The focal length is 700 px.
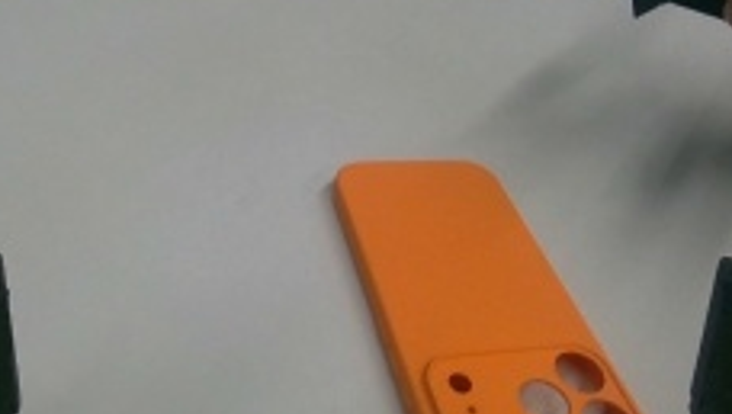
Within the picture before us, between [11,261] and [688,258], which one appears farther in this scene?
[688,258]

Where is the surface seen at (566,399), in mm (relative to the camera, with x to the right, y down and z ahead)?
(64, 62, 231)

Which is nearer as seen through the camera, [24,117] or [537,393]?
[537,393]

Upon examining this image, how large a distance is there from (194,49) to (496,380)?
24.3 centimetres

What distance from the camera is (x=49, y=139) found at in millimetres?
296

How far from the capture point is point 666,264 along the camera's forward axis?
0.32 meters

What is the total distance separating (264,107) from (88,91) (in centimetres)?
8.6

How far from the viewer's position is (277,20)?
16.36 inches

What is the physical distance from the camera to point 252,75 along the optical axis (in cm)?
36.6

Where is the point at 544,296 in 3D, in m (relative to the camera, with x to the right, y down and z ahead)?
(0.065, 0.034, 0.266)

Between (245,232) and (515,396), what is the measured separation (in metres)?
0.12

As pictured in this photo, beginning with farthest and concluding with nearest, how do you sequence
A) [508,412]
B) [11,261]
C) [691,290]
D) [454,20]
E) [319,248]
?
[454,20], [691,290], [319,248], [11,261], [508,412]

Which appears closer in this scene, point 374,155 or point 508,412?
point 508,412

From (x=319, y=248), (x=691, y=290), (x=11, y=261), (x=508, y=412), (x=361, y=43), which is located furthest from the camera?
(x=361, y=43)

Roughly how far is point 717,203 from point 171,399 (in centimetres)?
28.1

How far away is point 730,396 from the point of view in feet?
0.27

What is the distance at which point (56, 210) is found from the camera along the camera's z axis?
0.26 meters

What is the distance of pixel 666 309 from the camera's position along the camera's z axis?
29.5cm

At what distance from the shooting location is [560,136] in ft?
1.24

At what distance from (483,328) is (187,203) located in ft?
0.42

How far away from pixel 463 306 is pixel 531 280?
34 millimetres

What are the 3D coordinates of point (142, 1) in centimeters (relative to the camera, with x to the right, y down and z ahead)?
(-13.2, -12.1, 40.4)

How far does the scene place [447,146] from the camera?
352mm
